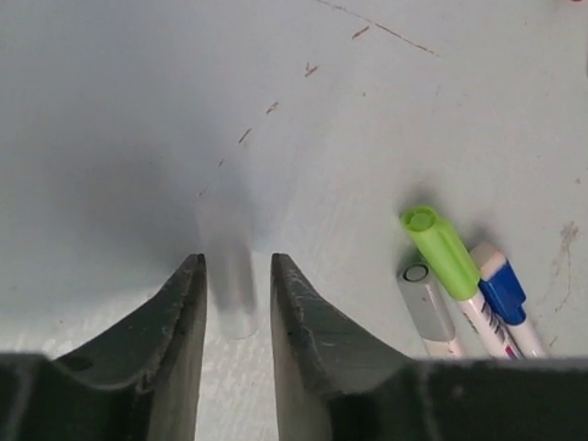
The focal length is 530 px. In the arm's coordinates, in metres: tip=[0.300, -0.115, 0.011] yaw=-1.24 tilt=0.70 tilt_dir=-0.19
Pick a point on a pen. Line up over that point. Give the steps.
Pen: pixel (500, 285)
Spot straight below the gripper: (227, 256)
Offset right in the image ≈ 0.104 m
Offset up in the image ≈ -0.025 m
Image right, in the arm's axes = (cos(yaw), sin(yaw)) = (cos(-1.24), sin(-1.24)) = (0.325, -0.946)
Image up, in the arm's axes = (-sin(yaw), cos(yaw)) = (0.946, 0.325)
Move = offset right * image right + offset up * image up = 0.104 * (0.325, -0.946) + (-0.025) * (0.946, 0.325) = (0.010, -0.107) m
Target = tip + move = (0.300, -0.115) + (0.010, -0.107) = (0.310, -0.222) m
Length of the move = sqrt(0.010^2 + (-0.107)^2) = 0.107 m
Lined up before the move (within 0.02 m)? 0.107 >= 0.02, so no
